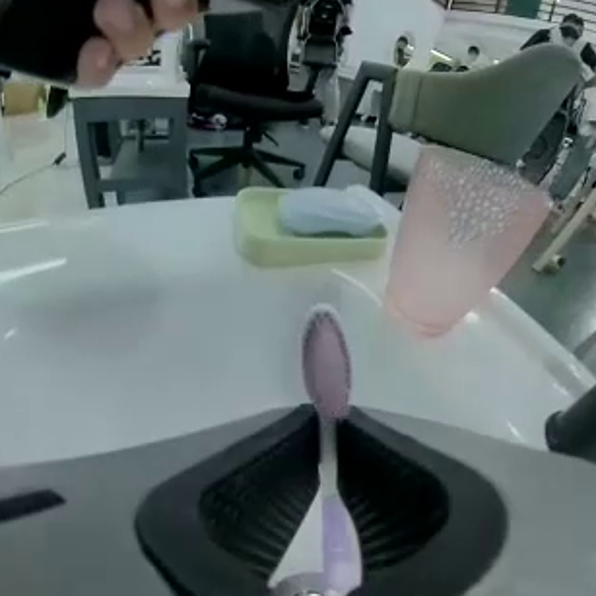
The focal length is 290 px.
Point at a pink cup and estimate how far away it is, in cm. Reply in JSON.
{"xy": [472, 214], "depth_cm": 13.6}
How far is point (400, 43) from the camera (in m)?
3.914
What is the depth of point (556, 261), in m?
1.461
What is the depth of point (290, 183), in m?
1.583
